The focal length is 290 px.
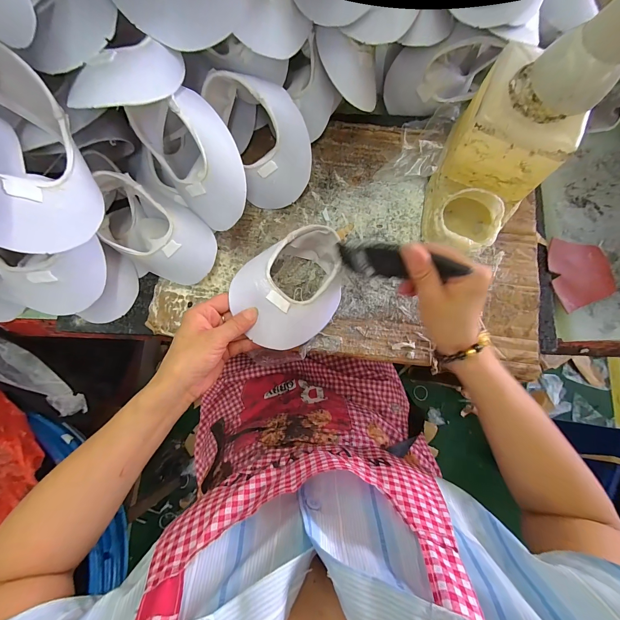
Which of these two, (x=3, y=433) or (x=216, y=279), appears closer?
(x=216, y=279)

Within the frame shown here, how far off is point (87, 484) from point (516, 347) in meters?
0.467

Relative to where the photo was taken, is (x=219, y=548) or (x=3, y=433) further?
(x=3, y=433)

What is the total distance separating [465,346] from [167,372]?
275mm

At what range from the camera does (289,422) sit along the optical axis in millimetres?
411

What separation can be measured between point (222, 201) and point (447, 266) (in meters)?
0.241

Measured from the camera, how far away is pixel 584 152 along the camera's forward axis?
421mm

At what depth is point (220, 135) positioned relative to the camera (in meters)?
0.299

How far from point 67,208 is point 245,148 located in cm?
22.8

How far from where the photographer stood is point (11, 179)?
24.3 centimetres

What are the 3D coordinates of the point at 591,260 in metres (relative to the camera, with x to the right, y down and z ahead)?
(0.370, -0.065, 0.386)

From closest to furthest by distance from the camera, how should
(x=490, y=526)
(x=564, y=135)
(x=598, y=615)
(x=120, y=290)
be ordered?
(x=598, y=615) → (x=490, y=526) → (x=564, y=135) → (x=120, y=290)

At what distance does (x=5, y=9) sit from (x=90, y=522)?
1.297ft

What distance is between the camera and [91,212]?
0.956ft

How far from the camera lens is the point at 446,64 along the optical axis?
0.394 metres

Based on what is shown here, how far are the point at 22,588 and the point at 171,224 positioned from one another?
336 millimetres

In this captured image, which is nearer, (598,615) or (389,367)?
(598,615)

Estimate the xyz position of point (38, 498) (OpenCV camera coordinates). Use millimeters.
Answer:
(-227, 158, 246)

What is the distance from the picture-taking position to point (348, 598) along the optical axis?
0.155 m

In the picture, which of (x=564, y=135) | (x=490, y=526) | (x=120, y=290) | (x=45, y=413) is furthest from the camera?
(x=45, y=413)

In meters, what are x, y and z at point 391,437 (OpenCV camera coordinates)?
(0.118, 0.185, 0.427)

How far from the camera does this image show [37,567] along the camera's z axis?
0.756 feet

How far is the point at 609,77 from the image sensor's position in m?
0.262
